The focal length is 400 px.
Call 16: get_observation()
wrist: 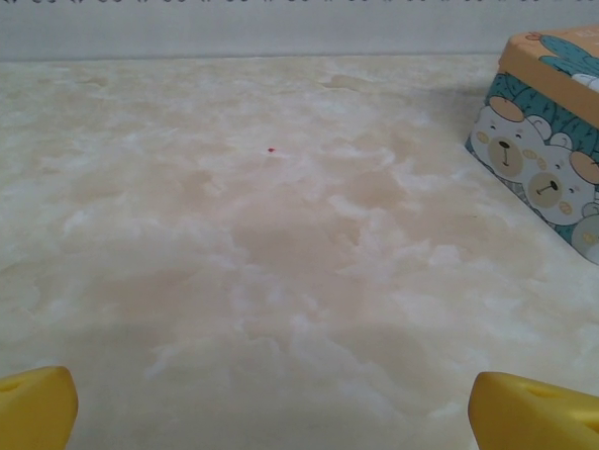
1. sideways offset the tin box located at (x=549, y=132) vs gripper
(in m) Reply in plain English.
Compared with the fingertips, the tin box located at (x=549, y=132) sits off to the side by 0.153 metres right.
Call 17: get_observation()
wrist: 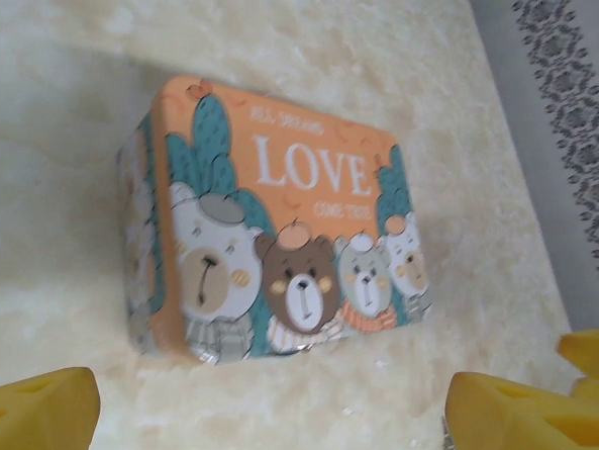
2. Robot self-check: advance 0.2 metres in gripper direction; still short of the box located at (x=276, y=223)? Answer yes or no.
No.
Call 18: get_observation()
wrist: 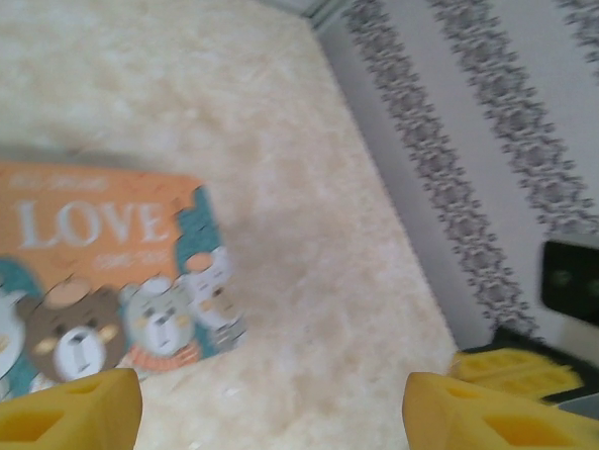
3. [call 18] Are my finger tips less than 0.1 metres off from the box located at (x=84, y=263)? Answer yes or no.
No.
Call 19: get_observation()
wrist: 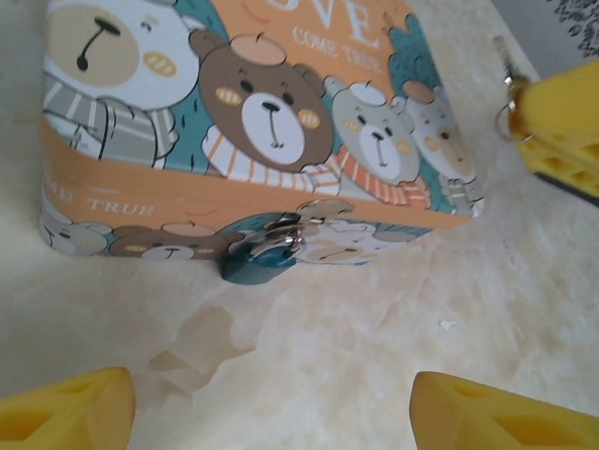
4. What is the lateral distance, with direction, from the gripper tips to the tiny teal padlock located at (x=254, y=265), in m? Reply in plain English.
Laterally, the tiny teal padlock located at (x=254, y=265) lies away from the gripper tips by 0.007 metres left.
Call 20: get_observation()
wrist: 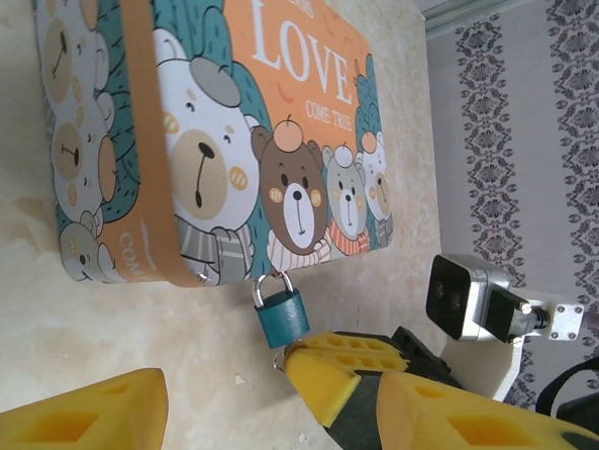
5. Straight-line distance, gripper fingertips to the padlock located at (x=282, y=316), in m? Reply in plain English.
The padlock located at (x=282, y=316) lies roughly 0.107 metres from the fingertips.
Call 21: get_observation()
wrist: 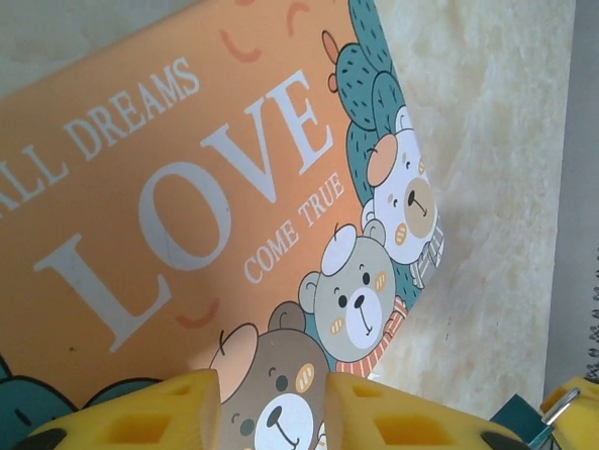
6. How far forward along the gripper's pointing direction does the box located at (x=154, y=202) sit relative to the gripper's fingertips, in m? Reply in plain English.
In the gripper's forward direction, the gap from the tips to the box located at (x=154, y=202) measures 0.012 metres.
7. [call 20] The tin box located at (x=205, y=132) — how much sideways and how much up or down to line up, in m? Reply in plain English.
For the TCP to aim directly at the tin box located at (x=205, y=132), the required in-plane correction is 0.021 metres left and 0.050 metres up.
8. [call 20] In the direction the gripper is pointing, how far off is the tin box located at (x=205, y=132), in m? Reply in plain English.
The gripper's remaining advance to be level with the tin box located at (x=205, y=132) is 0.056 metres.
